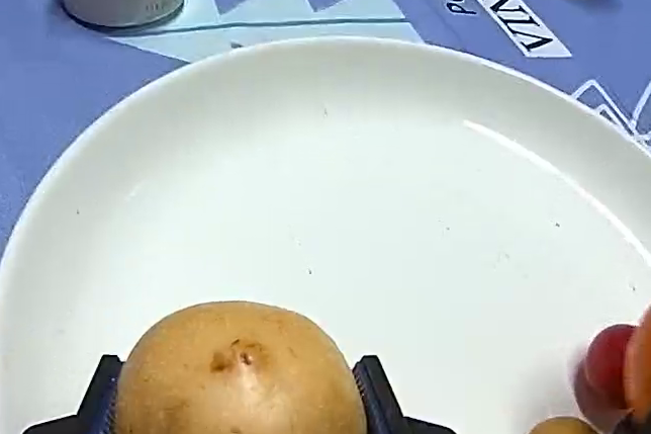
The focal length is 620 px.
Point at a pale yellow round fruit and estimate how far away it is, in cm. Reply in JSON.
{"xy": [241, 432], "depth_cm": 8.8}
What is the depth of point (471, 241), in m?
0.217
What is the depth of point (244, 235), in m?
0.208
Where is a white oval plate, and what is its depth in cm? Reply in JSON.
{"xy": [432, 203], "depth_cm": 22.7}
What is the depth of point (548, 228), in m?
0.222
